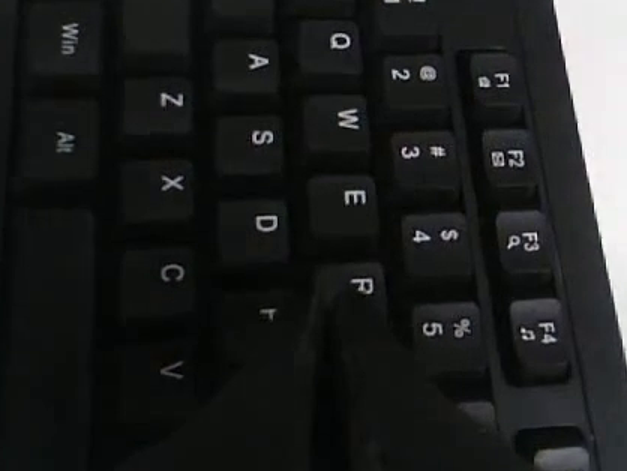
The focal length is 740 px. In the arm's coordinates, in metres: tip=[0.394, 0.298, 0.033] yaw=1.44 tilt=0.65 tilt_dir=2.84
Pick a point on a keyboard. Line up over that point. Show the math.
Keyboard: at (213, 113)
Where the gripper would land: (308, 385)
Offset right in the image ≈ -0.020 m
Offset up in the image ≈ 0.056 m
Image right, in the arm's axes = (cos(yaw), sin(yaw)) = (cos(1.44), sin(1.44)) = (0.130, 0.991)
Image up, in the arm's axes = (-sin(yaw), cos(yaw)) = (-0.991, 0.130)
Move = offset right × image right + offset up × image up = -0.020 × (0.130, 0.991) + 0.056 × (-0.991, 0.130) = (-0.058, -0.013) m
New position = tip + move = (0.394, 0.298) + (-0.058, -0.013) = (0.336, 0.285) m
Distance to move = √((-0.058)² + (-0.013)²) = 0.059 m
Lined up already (within 0.02 m)? 0.059 ≥ 0.02, so no
